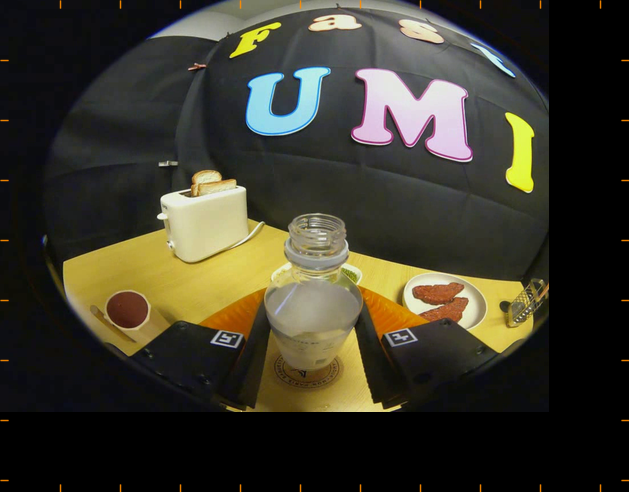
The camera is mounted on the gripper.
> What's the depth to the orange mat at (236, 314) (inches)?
3.9
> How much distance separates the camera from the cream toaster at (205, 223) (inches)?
16.1
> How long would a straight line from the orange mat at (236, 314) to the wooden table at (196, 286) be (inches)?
11.2
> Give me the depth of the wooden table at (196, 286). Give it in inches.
12.8
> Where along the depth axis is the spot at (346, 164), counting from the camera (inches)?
18.9
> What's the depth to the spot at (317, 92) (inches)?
18.8
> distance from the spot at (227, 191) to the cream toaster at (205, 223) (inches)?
4.2
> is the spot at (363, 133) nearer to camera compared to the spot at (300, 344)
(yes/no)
no
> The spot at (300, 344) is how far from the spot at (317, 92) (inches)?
25.5
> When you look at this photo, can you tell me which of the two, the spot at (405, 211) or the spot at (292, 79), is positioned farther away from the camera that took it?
spot at (292, 79)
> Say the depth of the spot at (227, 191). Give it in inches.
18.0
